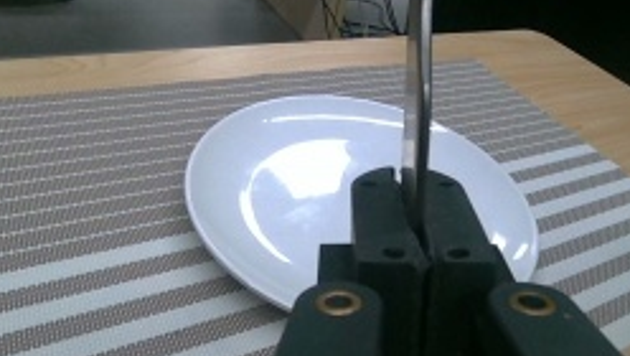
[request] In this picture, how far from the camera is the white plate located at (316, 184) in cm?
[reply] 33.4
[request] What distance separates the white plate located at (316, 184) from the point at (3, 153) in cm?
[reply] 17.6
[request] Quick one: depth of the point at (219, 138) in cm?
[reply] 33.3
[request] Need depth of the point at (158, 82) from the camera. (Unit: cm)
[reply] 40.2
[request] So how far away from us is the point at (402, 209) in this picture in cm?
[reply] 9.5
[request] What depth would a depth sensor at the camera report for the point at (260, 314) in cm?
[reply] 25.7
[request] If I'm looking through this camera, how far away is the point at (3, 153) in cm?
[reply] 31.6
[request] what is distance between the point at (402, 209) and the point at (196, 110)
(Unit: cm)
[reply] 30.8
